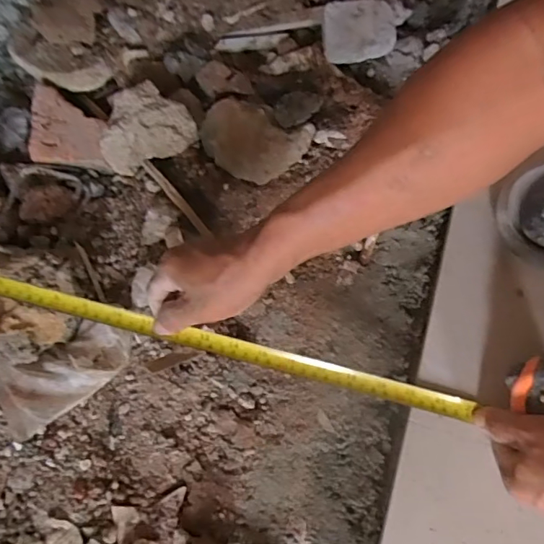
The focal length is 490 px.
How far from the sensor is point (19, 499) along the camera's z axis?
1.393 feet

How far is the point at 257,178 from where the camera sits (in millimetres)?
495

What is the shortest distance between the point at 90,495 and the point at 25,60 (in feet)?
1.432

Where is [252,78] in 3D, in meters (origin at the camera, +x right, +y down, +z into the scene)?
(-0.020, -0.205, 0.515)

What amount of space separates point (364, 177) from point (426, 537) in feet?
0.914

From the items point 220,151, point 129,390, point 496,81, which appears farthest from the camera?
point 220,151

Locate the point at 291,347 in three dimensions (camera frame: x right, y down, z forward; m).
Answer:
(0.019, 0.071, 0.456)

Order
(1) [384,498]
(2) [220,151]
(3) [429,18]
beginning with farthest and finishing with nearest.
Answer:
(3) [429,18]
(2) [220,151]
(1) [384,498]

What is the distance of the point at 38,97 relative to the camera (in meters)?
0.498

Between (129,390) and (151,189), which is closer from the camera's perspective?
(129,390)

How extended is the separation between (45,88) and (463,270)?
1.470 ft

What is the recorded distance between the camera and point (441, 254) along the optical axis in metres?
0.452

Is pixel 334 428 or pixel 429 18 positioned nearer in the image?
pixel 334 428

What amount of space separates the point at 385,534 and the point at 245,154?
354 millimetres

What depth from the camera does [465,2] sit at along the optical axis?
1.789 ft

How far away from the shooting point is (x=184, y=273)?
14.45 inches

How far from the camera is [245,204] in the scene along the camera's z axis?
498mm

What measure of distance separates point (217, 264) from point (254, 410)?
157 millimetres

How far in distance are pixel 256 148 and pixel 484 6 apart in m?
0.310

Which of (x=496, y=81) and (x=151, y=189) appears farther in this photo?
(x=151, y=189)

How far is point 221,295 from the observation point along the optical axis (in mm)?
360

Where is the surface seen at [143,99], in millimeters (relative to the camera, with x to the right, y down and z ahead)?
(-126, -168, 476)

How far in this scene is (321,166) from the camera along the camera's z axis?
0.507 meters
